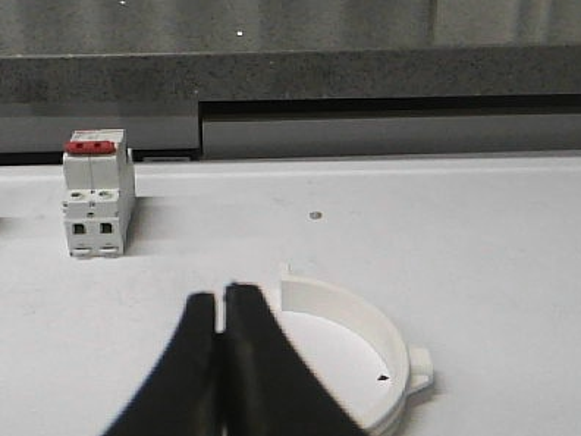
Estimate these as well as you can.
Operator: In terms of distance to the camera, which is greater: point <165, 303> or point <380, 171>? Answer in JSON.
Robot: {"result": "point <380, 171>"}
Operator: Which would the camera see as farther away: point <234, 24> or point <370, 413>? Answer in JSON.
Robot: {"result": "point <234, 24>"}
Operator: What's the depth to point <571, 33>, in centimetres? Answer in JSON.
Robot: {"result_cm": 56.8}
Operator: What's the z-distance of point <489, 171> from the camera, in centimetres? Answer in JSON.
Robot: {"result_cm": 58.1}
